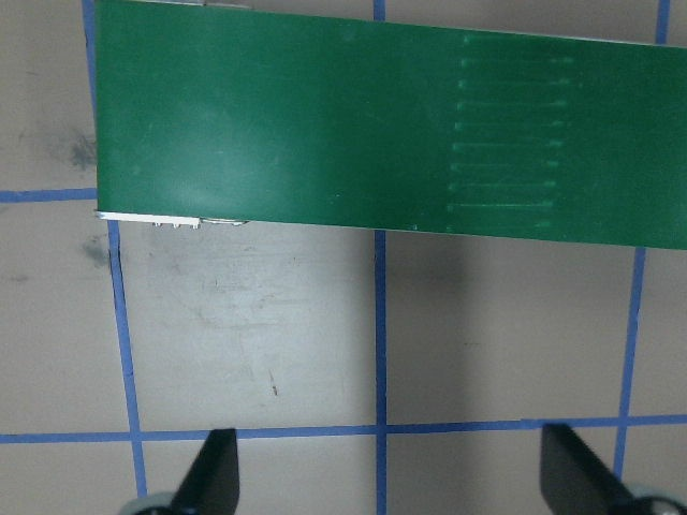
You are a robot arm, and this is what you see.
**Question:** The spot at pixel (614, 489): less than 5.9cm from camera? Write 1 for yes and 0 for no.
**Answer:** 0

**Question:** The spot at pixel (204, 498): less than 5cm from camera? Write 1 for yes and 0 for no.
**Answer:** 0

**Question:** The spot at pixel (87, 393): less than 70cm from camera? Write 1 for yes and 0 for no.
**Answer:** 1

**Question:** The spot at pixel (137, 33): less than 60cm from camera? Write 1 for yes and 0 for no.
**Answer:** 1

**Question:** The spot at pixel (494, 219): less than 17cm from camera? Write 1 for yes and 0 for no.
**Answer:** 0

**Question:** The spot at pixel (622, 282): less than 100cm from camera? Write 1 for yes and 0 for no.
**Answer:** 1

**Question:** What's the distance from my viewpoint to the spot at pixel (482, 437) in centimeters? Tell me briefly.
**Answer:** About 49.5cm from the camera.

